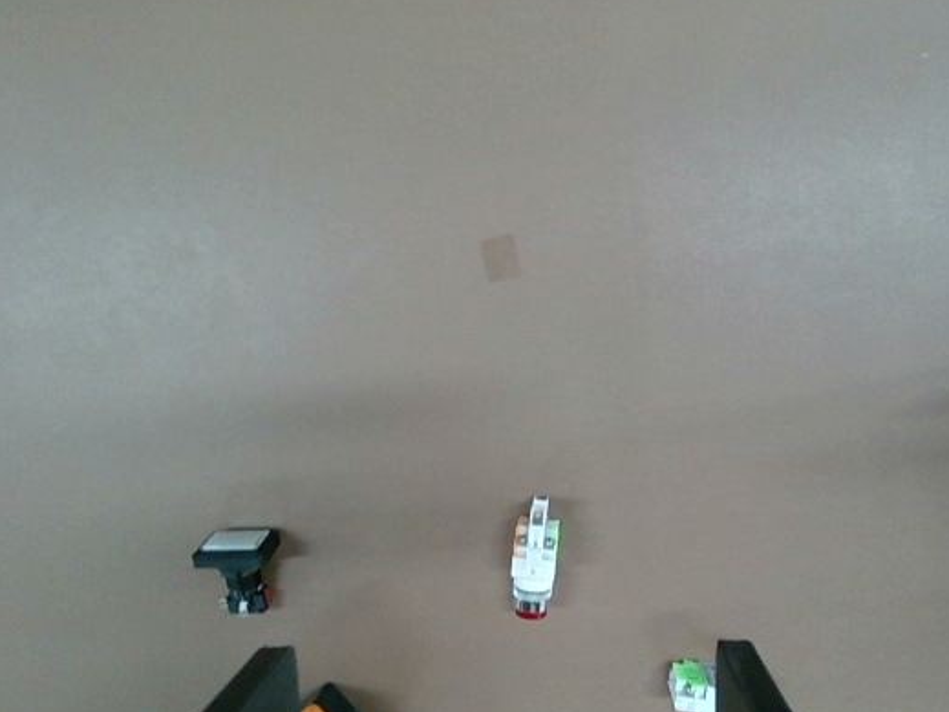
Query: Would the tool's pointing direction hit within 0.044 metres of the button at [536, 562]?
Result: No.
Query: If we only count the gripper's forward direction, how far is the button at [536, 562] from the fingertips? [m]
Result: 0.315 metres from the fingertips.
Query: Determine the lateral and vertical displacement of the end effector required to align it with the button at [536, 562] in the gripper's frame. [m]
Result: You'd move 0.004 metres left and 0.082 metres down.
